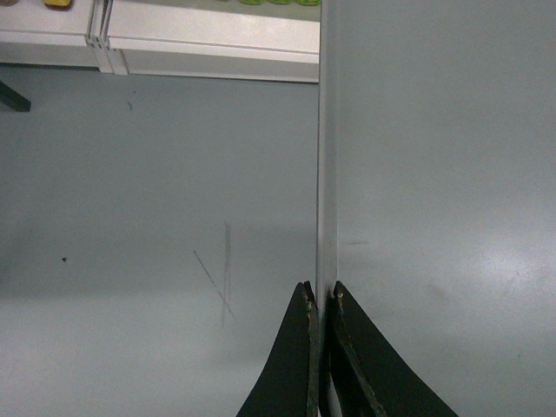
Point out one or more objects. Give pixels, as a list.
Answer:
- grey floor (157,218)

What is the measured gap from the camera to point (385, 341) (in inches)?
2.88

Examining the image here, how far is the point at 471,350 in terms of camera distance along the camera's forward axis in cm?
10.8

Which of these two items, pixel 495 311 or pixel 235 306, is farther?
pixel 235 306

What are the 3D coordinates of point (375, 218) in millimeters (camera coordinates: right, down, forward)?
(29, 1, 117)

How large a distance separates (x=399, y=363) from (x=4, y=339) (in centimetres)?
105.5

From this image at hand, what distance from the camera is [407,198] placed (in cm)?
11.8

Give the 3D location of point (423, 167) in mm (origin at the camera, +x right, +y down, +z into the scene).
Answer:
(47, -17, 122)

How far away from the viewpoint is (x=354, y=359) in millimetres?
73

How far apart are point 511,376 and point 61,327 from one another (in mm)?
989

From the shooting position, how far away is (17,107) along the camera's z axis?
996mm

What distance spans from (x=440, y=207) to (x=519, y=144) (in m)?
0.044

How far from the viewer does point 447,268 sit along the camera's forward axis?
109 mm

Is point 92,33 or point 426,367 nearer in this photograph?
point 426,367

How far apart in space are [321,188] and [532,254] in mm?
76

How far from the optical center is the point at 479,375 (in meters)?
0.107

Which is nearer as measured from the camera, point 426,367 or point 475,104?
point 426,367

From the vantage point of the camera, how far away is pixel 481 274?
0.111 metres
